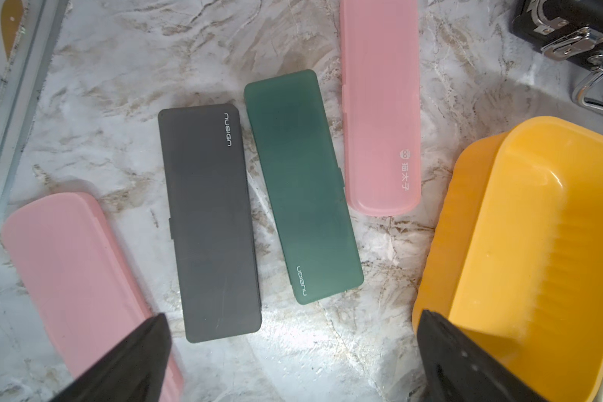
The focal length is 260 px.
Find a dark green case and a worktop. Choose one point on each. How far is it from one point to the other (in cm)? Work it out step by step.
Dark green case: at (300, 184), depth ≈ 23.7 cm
Worktop: at (209, 21), depth ≈ 24.5 cm
Difference in the image plane ≈ 17.0 cm
Depth difference = 24.5 - 23.7 = 0.8 cm
Total distance = √(difference in the image plane² + depth difference²) = √(17.0² + 0.8²) = 17.0 cm
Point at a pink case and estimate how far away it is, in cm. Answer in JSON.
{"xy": [380, 93], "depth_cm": 25.1}
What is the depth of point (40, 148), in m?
0.232
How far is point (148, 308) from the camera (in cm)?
24.8
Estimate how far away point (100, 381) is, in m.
0.064
